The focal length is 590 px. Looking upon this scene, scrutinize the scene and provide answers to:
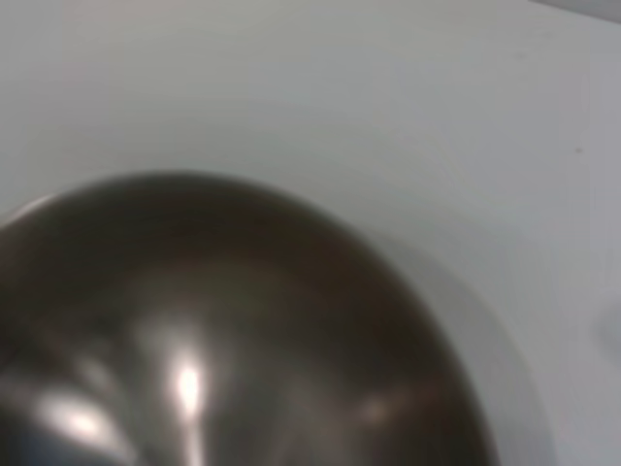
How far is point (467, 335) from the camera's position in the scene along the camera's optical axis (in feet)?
0.851

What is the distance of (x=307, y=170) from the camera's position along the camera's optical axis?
0.303 m

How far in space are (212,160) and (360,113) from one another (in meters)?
0.083

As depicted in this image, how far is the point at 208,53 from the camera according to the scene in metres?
0.341

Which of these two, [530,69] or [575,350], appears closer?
[575,350]

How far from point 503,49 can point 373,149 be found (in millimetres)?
94

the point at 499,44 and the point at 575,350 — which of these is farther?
the point at 499,44

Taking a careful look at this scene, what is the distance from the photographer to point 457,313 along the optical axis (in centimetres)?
26.4

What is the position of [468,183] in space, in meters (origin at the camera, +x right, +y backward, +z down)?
(0.075, -0.291, -0.025)

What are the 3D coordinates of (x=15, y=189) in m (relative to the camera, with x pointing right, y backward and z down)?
(-0.161, -0.316, -0.024)

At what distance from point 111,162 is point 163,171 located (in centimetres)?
3.0

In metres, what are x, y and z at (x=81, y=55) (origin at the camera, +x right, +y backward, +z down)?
(-0.139, -0.350, -0.105)

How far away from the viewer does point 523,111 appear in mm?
306

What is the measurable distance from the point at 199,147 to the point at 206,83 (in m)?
0.042

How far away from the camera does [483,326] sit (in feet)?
0.853

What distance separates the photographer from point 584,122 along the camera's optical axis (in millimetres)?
301

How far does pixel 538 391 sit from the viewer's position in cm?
24.7

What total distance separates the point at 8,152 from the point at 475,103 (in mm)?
255

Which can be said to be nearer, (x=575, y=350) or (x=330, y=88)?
(x=575, y=350)

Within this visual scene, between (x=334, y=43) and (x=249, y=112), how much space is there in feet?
0.213

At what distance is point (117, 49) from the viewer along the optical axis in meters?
0.350
